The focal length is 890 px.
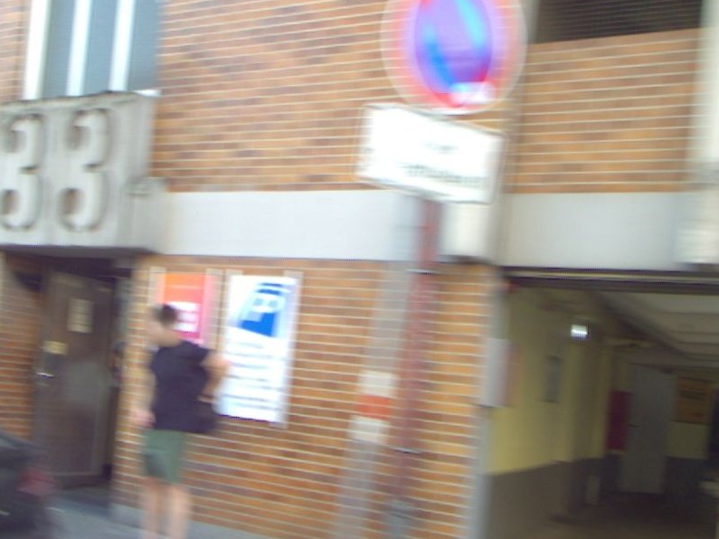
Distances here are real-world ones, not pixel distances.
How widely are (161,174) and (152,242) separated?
0.54 m

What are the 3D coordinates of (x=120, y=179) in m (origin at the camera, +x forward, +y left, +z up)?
(6.86, 1.85, 0.68)

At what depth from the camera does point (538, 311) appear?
340 inches

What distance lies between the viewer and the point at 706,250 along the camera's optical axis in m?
5.38

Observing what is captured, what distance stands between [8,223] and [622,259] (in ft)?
15.4

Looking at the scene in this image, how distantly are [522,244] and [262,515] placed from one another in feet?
8.19

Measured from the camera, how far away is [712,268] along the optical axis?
5.44 metres

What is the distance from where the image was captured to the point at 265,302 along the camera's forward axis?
651 cm

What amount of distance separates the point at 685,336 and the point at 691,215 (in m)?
5.18

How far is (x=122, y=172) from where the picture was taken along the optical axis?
6880mm

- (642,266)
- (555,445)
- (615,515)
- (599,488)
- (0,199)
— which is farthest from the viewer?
(599,488)

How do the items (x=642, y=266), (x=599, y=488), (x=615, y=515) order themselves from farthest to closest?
(x=599, y=488) > (x=615, y=515) > (x=642, y=266)

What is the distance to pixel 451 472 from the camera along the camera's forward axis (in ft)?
19.3

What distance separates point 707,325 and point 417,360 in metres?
4.55

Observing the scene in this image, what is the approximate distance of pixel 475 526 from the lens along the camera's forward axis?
6057 mm

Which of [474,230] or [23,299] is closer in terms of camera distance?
[474,230]

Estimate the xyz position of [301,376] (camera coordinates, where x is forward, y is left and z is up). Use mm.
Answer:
(6349, 415, -725)

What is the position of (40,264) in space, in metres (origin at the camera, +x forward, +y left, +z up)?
(7.90, 2.91, 0.07)

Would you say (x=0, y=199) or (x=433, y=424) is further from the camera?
(x=0, y=199)

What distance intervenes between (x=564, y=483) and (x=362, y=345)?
18.7 feet

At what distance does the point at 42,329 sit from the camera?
778 centimetres

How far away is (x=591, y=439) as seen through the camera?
1257 cm
